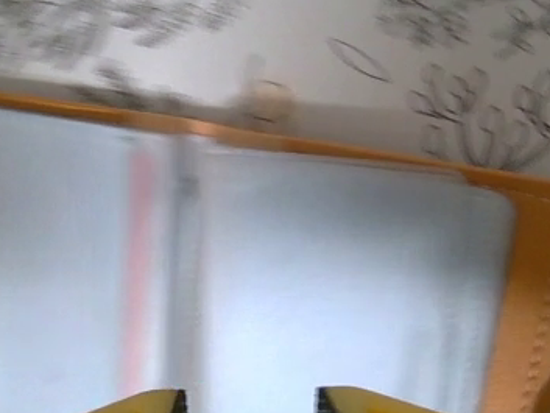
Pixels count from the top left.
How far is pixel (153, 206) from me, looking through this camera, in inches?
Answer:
5.5 in.
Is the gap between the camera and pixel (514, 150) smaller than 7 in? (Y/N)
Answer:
Y
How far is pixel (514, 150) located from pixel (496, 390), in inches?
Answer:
Roughly 1.8 in.
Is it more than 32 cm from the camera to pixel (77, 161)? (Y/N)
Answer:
N
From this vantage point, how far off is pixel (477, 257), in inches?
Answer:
The camera is 4.7 in from pixel (477, 257).
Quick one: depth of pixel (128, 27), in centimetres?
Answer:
The depth is 14.3 cm.
